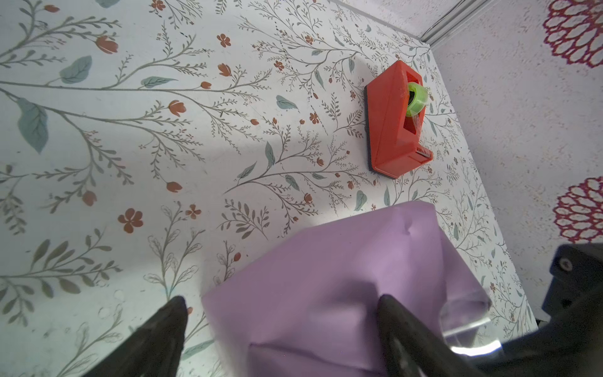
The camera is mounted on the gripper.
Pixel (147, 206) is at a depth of 17.5 centimeters.
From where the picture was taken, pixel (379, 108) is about 33.0 centimeters away.
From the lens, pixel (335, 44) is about 36.8 centimeters away.
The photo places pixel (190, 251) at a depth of 18.1 centimeters.
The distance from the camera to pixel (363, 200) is 30.1 centimeters.
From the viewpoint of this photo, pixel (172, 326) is 7.8 centimeters away.
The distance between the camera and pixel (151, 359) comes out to 6.6 centimeters.
